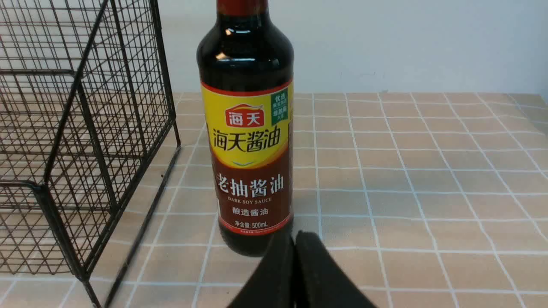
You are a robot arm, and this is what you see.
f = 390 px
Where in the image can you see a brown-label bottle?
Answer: [248, 171]
